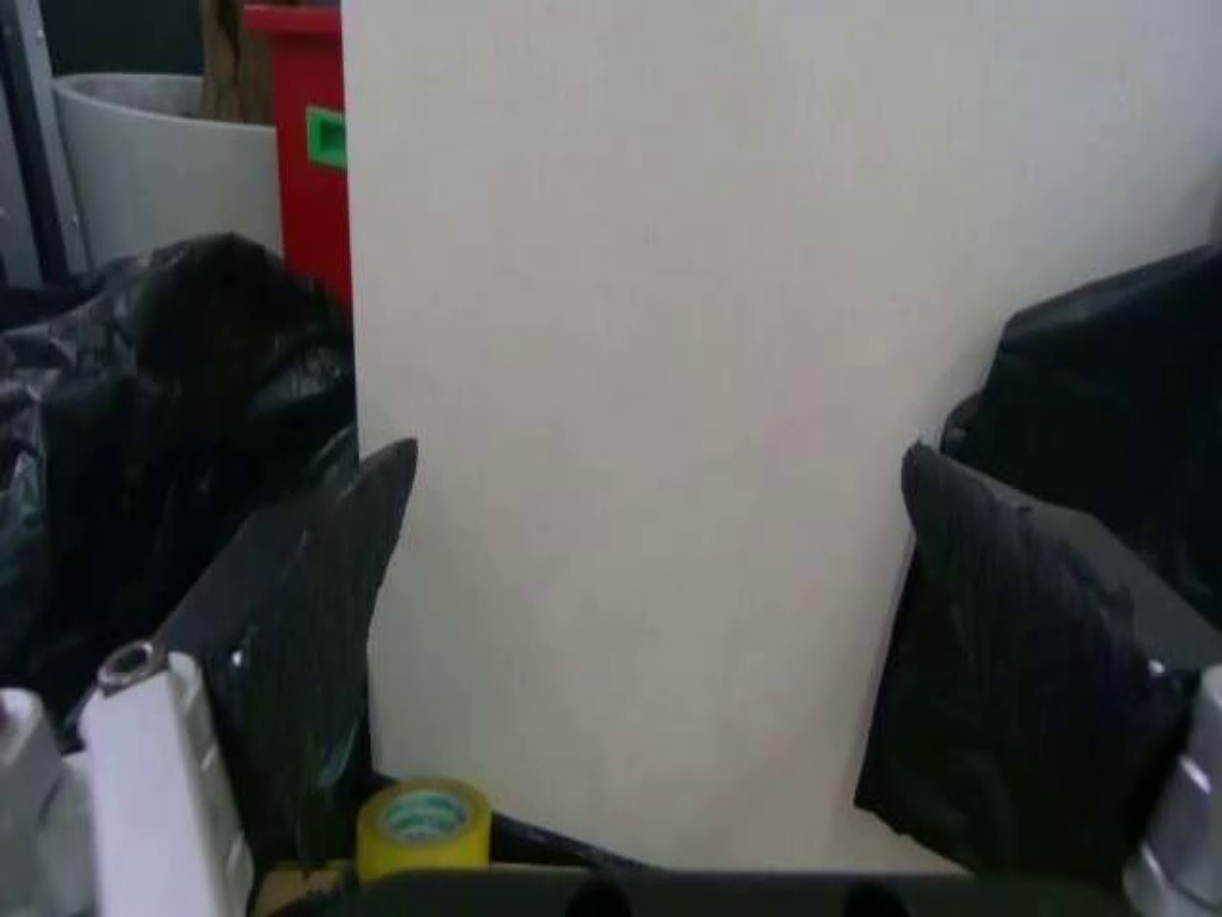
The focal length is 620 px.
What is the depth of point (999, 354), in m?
0.396
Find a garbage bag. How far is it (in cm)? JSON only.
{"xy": [180, 396], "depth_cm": 45.1}
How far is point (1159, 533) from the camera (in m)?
0.396
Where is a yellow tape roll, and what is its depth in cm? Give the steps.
Pixel: (422, 822)
Opposite edges: (358, 834), (489, 818)
Size in pixels = √((489 - 358)² + (834 - 818)²) = 132 px
Actual size ≈ 11.6 cm
Distance from the camera = focal length · actual size / size in pixels = 620 · 11.6 / 132 = 54.5 cm
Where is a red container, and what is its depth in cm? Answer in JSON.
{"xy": [316, 228], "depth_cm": 63.8}
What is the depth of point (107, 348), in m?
0.408
